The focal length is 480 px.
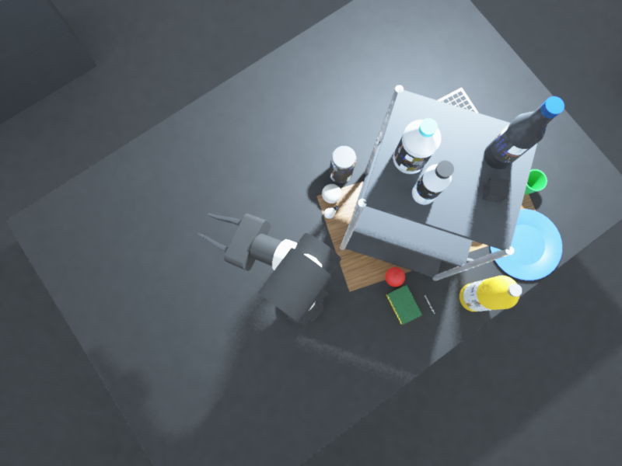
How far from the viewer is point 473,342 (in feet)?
7.73

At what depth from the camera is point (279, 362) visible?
1.46 meters

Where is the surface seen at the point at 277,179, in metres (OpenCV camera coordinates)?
(-0.109, -0.175, 1.567)

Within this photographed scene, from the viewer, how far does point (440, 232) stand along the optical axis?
1.24 meters

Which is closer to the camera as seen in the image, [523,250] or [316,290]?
[316,290]

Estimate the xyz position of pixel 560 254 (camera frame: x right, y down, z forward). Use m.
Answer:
(0.794, 0.068, 1.511)

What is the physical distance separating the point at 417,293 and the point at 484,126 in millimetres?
647

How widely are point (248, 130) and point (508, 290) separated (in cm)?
94.8

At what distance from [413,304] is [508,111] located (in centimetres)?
74.3

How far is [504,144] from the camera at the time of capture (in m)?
0.89

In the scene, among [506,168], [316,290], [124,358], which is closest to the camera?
[316,290]

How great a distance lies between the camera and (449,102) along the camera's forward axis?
160.9 centimetres

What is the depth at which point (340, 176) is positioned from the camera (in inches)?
58.70

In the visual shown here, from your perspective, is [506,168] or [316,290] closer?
[316,290]

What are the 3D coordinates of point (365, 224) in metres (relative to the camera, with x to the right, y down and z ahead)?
(0.143, -0.023, 1.242)

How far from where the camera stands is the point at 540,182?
1.51 metres

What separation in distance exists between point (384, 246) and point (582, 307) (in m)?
1.47

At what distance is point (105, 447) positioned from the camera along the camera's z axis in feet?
7.38

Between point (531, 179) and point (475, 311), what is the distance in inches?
18.52

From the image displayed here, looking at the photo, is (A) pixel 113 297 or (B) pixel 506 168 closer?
(B) pixel 506 168

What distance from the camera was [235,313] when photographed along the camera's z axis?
1.48 m

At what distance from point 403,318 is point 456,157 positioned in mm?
630

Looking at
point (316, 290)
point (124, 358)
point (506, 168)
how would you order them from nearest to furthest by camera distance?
point (316, 290)
point (506, 168)
point (124, 358)
